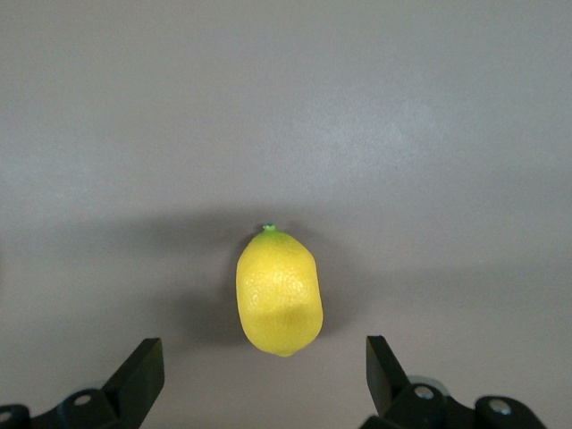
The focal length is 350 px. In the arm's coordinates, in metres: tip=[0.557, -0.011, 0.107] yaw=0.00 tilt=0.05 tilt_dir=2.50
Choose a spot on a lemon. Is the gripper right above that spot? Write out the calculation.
Lemon: at (279, 299)
Spot straight below the gripper: (272, 305)
Error right in the picture ≈ 0.004 m
Error up in the picture ≈ 0.004 m
Picture right, in the arm's axes = (cos(yaw), sin(yaw)) = (cos(0.00), sin(0.00)) = (1.000, 0.000)
Picture up, in the arm's axes = (-sin(yaw), cos(yaw)) = (0.000, 1.000)
Move = error right * picture right + error up * picture up = 0.004 * (1.000, 0.000) + 0.004 * (0.000, 1.000) = (0.004, 0.004) m
Goal = tip + move = (0.557, -0.011) + (0.004, 0.004) = (0.561, -0.007) m
Length of the move = sqrt(0.004^2 + 0.004^2) = 0.006 m
Lined up (within 0.02 m)? 0.006 < 0.02, so yes
